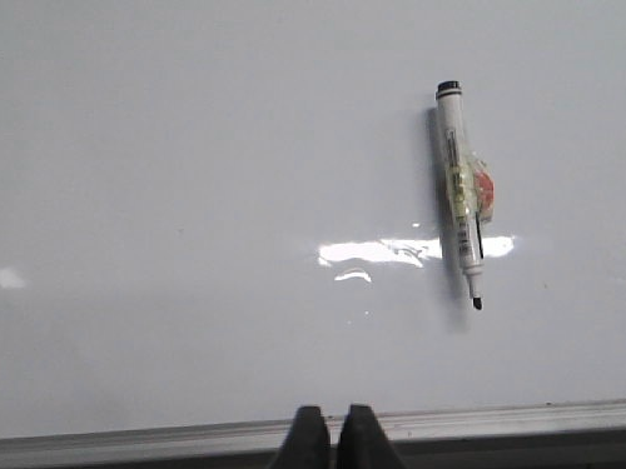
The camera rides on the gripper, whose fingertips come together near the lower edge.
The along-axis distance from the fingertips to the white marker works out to 25.2 cm.
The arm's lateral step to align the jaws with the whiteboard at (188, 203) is 8.4 cm left.
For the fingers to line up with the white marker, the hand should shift 7.9 cm right.
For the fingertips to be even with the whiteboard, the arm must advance 26.5 cm.
